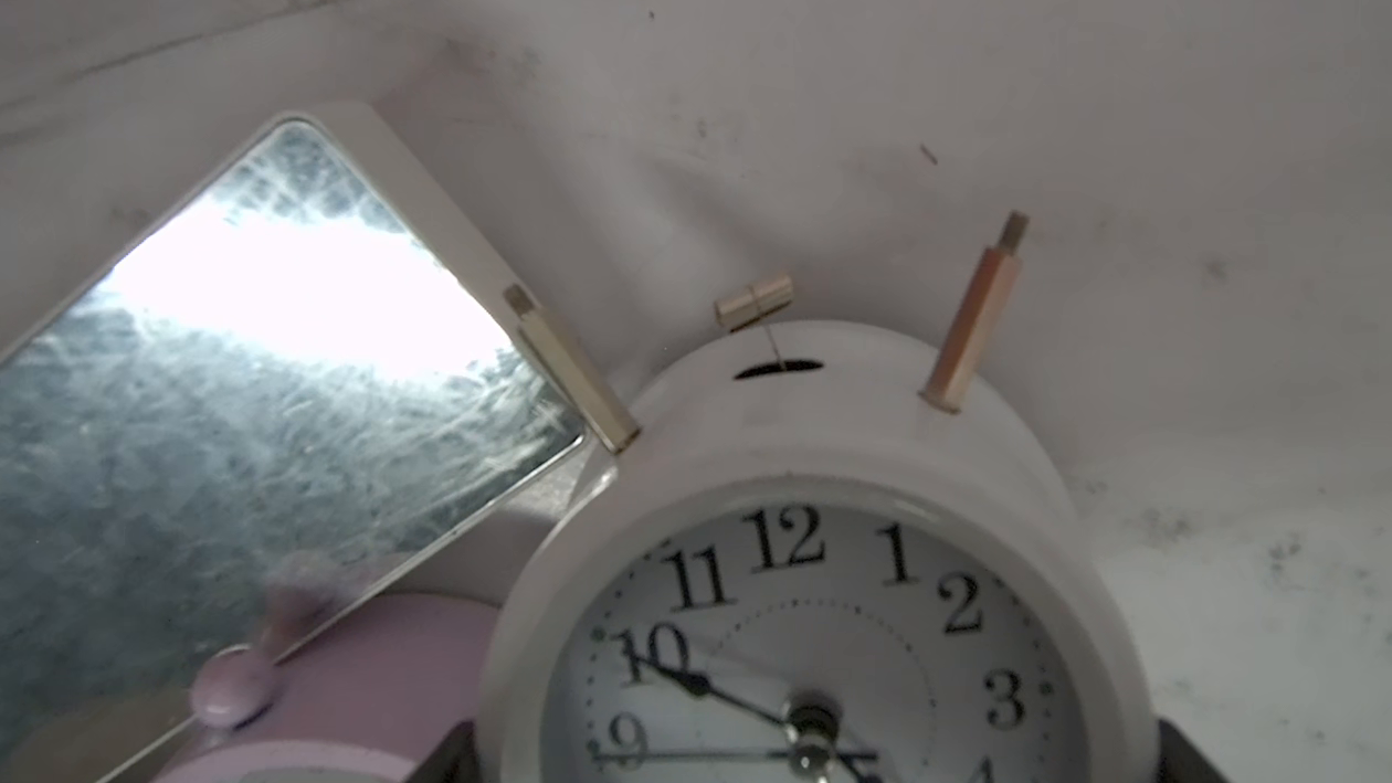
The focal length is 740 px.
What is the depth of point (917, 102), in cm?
12.2
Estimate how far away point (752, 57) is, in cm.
12.0
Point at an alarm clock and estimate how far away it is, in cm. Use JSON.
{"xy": [820, 715], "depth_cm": 8.5}
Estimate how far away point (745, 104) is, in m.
0.122
